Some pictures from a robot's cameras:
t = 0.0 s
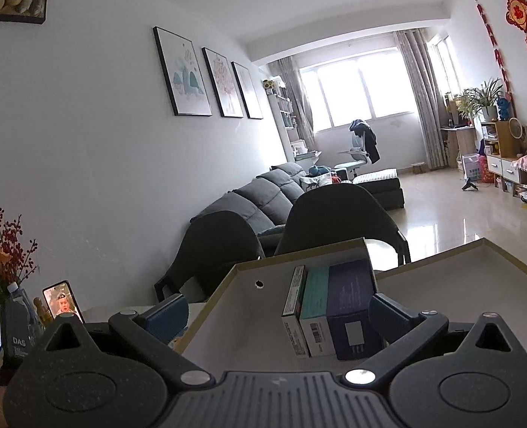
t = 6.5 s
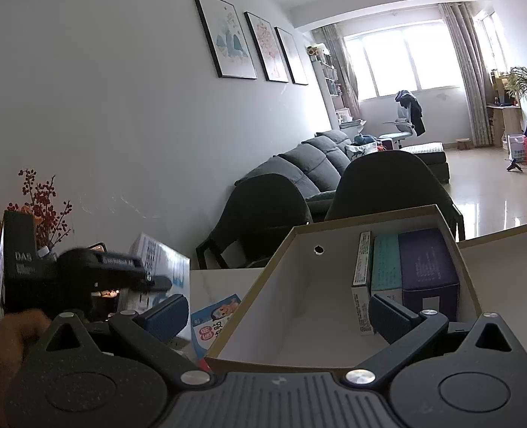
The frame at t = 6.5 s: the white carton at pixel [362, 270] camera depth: 34cm
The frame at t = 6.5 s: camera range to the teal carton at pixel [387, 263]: 35cm
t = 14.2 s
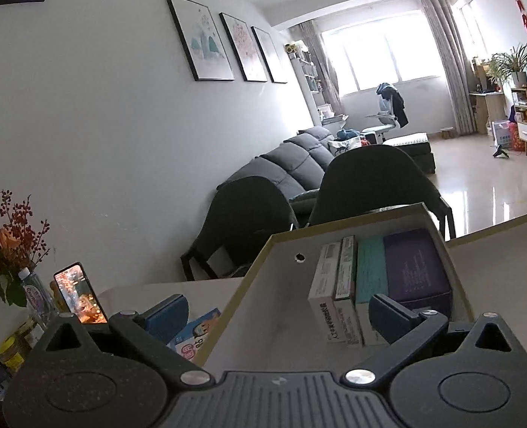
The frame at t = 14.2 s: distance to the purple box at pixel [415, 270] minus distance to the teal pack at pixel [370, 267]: -6cm
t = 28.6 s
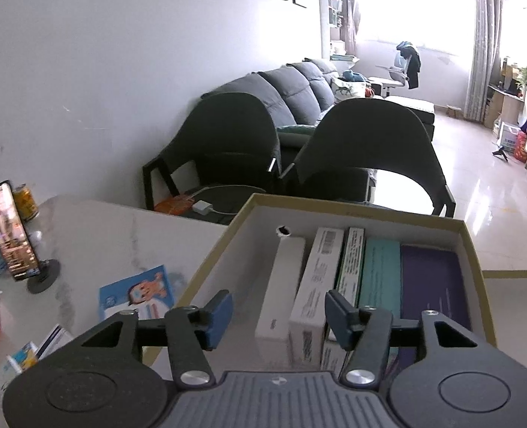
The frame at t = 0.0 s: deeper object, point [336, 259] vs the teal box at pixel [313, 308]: point [336, 259]
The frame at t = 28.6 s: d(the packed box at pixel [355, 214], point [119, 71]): 95cm
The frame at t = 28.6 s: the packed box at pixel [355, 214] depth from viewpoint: 29cm
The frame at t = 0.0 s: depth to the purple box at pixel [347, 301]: 34cm
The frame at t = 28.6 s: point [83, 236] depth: 49cm
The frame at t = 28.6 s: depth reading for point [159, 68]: 98cm
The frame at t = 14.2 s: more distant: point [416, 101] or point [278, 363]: point [416, 101]
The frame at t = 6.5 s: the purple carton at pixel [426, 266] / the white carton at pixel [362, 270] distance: 8cm
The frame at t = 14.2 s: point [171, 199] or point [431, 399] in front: point [431, 399]
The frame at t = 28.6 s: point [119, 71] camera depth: 81cm
